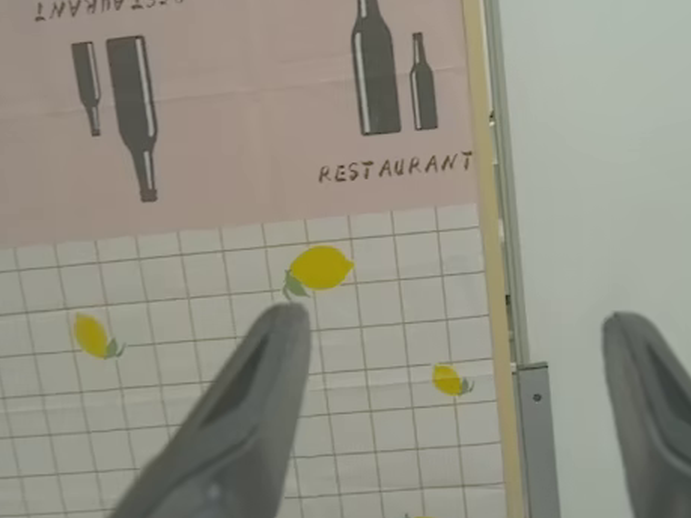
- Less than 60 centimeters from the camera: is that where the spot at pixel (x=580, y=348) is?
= no
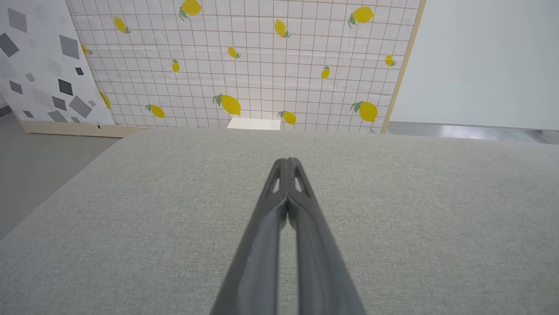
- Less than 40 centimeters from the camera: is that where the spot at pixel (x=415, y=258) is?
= yes
